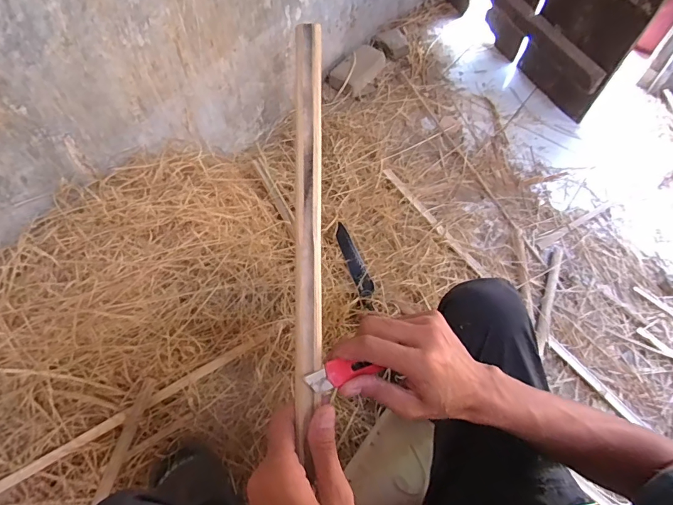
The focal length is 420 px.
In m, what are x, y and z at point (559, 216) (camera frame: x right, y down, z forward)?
(0.636, -0.103, 1.185)

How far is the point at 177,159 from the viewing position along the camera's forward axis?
95.9 centimetres

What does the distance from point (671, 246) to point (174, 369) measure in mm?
1278

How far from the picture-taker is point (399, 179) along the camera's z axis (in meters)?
1.199

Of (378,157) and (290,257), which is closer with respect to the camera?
(290,257)

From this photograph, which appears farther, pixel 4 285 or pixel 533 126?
pixel 533 126

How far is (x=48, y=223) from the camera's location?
840mm

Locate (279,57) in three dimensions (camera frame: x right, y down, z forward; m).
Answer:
(-0.166, -0.564, 1.204)

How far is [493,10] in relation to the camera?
57.85 inches

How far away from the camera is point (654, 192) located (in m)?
1.231

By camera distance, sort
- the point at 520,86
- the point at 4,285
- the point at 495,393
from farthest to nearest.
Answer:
the point at 520,86 → the point at 4,285 → the point at 495,393

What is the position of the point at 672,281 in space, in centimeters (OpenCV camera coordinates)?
(86.2, 7.5, 106.9)

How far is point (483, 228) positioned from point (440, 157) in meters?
0.272

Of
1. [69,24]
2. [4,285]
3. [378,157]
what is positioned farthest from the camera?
[378,157]

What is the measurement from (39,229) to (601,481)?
3.274 ft

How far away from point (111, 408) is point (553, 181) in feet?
4.209

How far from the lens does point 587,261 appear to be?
1.108 m

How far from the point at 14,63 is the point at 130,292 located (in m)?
0.440

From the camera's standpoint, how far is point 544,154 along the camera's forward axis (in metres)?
1.300

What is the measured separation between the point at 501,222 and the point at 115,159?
1002 mm

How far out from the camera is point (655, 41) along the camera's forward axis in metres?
1.365

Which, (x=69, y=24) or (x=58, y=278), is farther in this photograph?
(x=58, y=278)

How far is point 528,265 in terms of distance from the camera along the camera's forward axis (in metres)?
1.101
